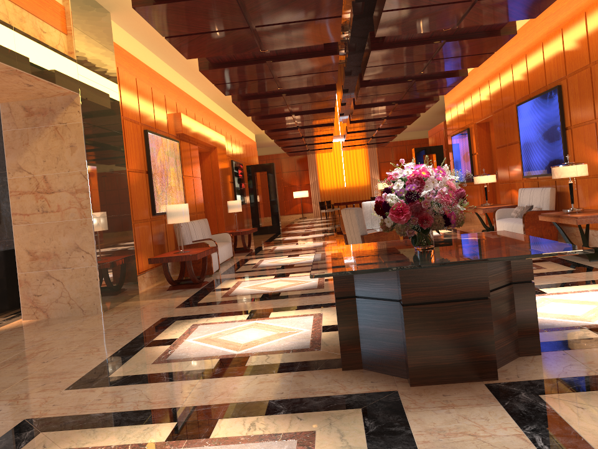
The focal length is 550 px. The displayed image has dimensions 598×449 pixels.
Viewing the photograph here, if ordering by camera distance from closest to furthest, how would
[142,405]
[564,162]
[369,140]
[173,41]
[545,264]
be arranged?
[142,405] < [173,41] < [545,264] < [564,162] < [369,140]

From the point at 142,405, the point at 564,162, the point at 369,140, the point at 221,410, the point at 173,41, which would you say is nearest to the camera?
the point at 221,410

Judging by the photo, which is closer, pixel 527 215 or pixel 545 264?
pixel 545 264

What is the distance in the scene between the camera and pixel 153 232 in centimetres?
925

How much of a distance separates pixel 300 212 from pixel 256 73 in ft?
72.8

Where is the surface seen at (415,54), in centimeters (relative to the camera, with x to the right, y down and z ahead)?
(187, -272, 874)

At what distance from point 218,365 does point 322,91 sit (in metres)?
8.01

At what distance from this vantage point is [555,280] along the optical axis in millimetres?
6131

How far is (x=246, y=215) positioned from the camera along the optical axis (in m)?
19.6

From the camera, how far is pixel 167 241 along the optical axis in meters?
10.0

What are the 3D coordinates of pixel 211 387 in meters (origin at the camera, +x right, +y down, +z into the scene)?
(-0.58, 1.08, 3.70)

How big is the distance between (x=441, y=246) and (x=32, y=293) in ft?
17.4

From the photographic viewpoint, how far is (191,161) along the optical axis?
40.4ft

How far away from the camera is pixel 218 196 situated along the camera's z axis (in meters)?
14.7

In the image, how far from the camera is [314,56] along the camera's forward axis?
829cm

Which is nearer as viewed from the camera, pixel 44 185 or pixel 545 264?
pixel 44 185

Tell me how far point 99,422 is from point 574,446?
98.9 inches

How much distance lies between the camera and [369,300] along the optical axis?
3644 millimetres

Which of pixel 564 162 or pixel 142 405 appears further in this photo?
pixel 564 162

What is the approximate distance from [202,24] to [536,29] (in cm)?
645

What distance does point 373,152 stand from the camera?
30495 millimetres

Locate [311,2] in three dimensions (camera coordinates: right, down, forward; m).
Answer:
(0.14, -2.40, 5.89)

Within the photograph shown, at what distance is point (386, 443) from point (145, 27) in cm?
802
